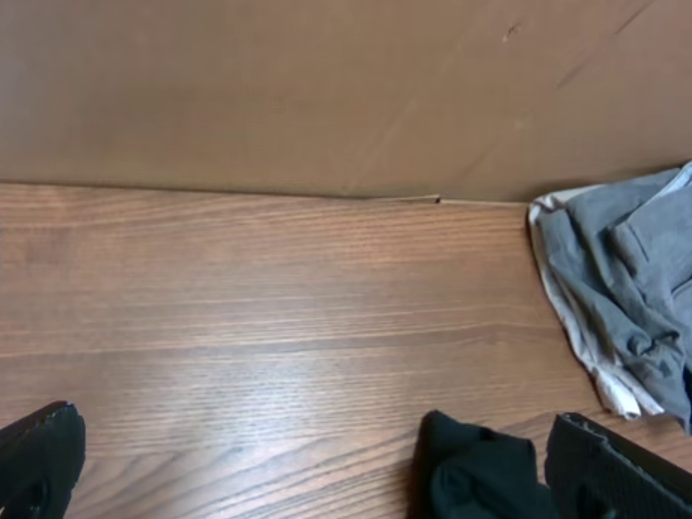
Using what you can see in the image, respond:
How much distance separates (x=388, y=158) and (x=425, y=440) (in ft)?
0.935

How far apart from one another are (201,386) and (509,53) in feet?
1.262

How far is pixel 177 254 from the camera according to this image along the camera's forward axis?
1.555 feet

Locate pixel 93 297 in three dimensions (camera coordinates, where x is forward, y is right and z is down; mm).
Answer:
(432, -231, 35)

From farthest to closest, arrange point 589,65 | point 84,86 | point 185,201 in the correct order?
point 185,201
point 589,65
point 84,86

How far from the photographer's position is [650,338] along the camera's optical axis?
21.01 inches

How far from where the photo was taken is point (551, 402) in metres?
0.558

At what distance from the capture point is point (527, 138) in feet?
1.727

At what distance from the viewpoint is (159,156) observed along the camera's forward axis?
44.1cm

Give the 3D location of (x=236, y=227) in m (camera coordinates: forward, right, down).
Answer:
(0.506, -0.116, -0.034)

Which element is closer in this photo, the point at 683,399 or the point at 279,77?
the point at 279,77

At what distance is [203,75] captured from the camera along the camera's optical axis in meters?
0.357

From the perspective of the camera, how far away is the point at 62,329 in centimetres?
41.3

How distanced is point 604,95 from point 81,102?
1.515 ft

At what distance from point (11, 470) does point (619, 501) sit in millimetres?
93

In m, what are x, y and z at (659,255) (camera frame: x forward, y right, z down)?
(0.560, 0.349, -0.004)

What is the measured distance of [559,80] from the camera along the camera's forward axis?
1.444ft

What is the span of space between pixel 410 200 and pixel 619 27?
27.1cm

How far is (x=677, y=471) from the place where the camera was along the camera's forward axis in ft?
0.233

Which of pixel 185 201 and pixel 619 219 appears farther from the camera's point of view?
pixel 619 219

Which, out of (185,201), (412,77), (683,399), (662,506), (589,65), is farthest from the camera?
(683,399)

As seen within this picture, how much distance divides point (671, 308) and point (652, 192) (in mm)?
145
